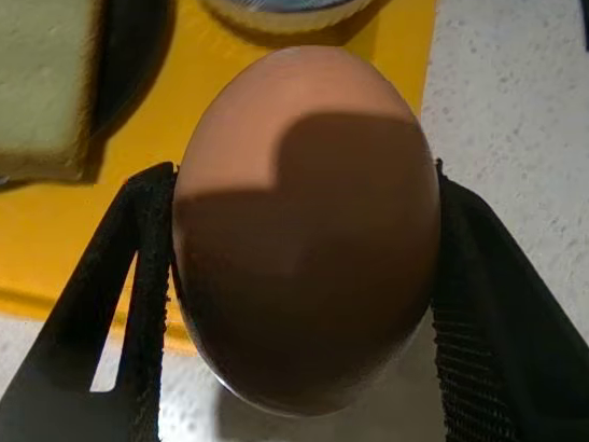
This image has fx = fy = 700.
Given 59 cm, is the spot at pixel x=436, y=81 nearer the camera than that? Yep.
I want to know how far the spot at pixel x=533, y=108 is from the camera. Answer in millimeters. 356
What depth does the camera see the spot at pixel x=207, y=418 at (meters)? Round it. 0.30
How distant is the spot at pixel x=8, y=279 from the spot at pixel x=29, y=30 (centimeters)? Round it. 11
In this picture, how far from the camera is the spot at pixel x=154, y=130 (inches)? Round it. 13
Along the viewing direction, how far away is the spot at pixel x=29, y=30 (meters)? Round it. 0.30
